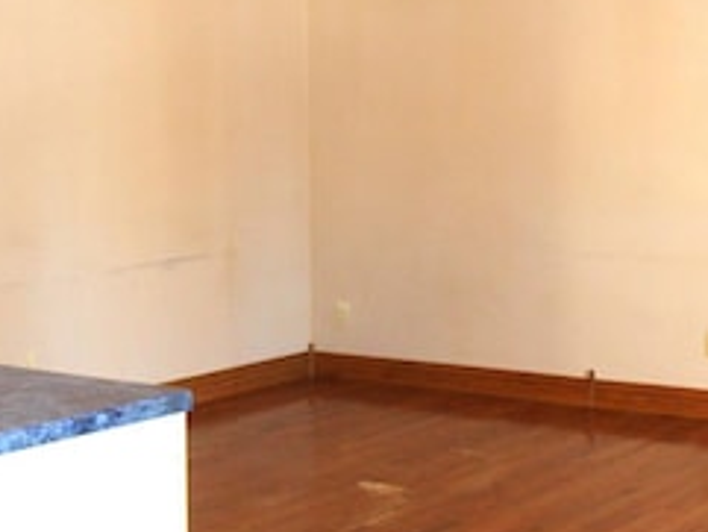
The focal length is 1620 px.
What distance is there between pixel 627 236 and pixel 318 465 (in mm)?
2041

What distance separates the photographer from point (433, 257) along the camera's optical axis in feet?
27.2

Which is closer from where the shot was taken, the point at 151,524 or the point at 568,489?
the point at 151,524

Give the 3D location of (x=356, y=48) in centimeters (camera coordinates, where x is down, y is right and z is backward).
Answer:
(-112, 1, -841)

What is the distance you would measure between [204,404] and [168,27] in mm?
1828

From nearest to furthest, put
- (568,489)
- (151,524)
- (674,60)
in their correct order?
(151,524)
(568,489)
(674,60)

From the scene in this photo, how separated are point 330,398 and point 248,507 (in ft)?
7.16

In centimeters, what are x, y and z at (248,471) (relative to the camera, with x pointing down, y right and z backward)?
(82, -42, -647)

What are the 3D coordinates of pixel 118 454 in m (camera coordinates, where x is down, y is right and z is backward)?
(0.38, -0.47, -3.23)

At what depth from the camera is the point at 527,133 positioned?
7948mm

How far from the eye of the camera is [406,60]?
8262 mm

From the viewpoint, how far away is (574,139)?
783 cm

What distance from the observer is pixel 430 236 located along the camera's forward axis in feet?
27.2

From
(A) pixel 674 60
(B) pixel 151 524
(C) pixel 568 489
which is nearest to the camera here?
(B) pixel 151 524

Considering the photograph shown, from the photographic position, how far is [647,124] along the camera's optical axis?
763cm

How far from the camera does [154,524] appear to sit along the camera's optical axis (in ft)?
10.9

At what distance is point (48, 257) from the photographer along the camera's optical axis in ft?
23.2

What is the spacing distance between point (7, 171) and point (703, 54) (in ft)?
10.2

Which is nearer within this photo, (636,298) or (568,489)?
(568,489)

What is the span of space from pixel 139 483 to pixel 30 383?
0.31m

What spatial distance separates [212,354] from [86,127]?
1.43 metres

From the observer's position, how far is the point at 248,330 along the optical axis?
8.27 meters
